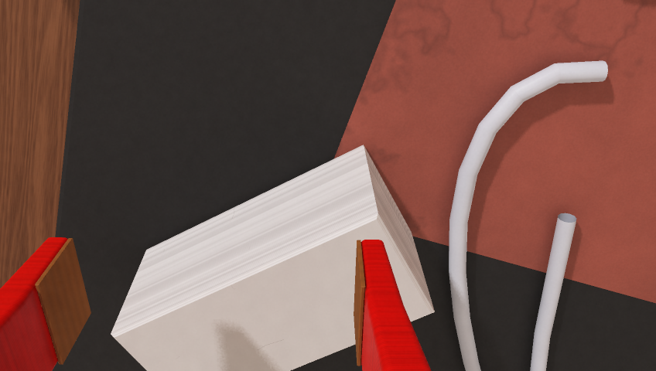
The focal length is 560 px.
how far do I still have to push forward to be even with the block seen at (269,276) about 2.8 cm
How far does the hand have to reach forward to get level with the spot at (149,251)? about 6.9 cm
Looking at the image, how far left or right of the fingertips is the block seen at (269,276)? right: 0.8 cm
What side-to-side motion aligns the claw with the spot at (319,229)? right: 2.3 cm
